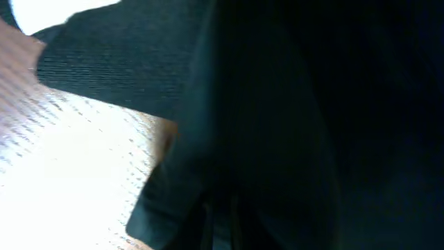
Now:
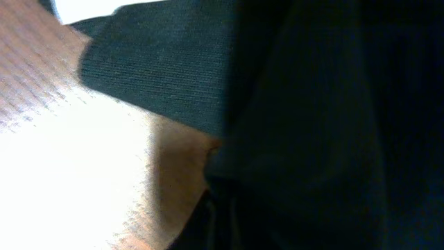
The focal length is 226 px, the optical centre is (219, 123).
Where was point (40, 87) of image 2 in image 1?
[15, 96]
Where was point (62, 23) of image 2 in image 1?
[27, 36]
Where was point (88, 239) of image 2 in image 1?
[75, 229]
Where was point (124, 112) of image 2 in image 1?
[93, 110]
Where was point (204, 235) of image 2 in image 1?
on the gripper
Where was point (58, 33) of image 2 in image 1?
[24, 45]
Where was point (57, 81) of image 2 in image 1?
[29, 88]
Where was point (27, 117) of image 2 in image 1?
[6, 123]
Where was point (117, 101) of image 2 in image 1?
[86, 102]
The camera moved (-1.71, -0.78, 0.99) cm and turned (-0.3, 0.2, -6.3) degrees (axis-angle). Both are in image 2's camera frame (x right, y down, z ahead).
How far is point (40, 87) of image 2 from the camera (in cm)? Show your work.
Match in image 1: (15, 96)
Lens distortion: small
With the camera's turn undone = (15, 96) rotated by (0.3, -0.2, 6.3) degrees = (18, 72)
Shift in x = 18 - 40 = -22 px
Pixels from centre = 18 - 219 = -201 px
Depth = (focal length * move right - pixels from centre * move ahead) / shift = (226 * (-1.71) - (-201) * 0.99) / (-22) = (-386.46 - (-198.99)) / (-22) = -187.47 / (-22) = 8.5 cm
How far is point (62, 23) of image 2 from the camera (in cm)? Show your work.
Match in image 1: (27, 36)
Lens distortion: small
With the camera's turn undone = (27, 36) rotated by (0.3, -0.2, 6.3) degrees = (36, 14)
Shift in x = 36 - 62 = -26 px
Pixels from centre = 36 - 219 = -183 px
Depth = (focal length * move right - pixels from centre * move ahead) / shift = (226 * (-1.71) - (-183) * 0.99) / (-26) = (-386.46 - (-181.17)) / (-26) = -205.29 / (-26) = 7.9 cm
